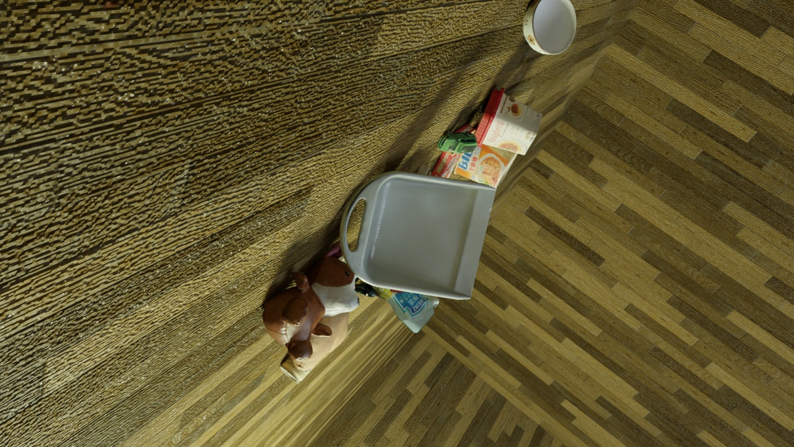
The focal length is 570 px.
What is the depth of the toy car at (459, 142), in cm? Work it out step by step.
Edges: (437, 143), (476, 141)
Actual size ≈ 8.2 cm
Size in the image = √((476 − 437)² + (143 − 141)²) = 39 px
Distance from the camera = focal length × actual size / size in the image = 570 × 8.2 / 39 = 119.8 cm
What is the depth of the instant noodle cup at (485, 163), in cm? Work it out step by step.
Edges: (460, 155), (507, 171)
Actual size ≈ 12.3 cm
Size in the image = √((507 − 460)² + (171 − 155)²) = 50 px
Distance from the camera = focal length × actual size / size in the image = 570 × 12.3 / 50 = 140.2 cm
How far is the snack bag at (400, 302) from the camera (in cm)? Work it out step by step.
Edges: (355, 285), (438, 304)
Actual size ≈ 21.1 cm
Size in the image = √((438 − 355)² + (304 − 285)²) = 85 px
Distance from the camera = focal length × actual size / size in the image = 570 × 21.1 / 85 = 141.5 cm
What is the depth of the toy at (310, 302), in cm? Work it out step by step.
Edges: (274, 340), (348, 266)
Actual size ≈ 17.7 cm
Size in the image = √((348 − 274)² + (340 − 266)²) = 105 px
Distance from the camera = focal length × actual size / size in the image = 570 × 17.7 / 105 = 96.1 cm
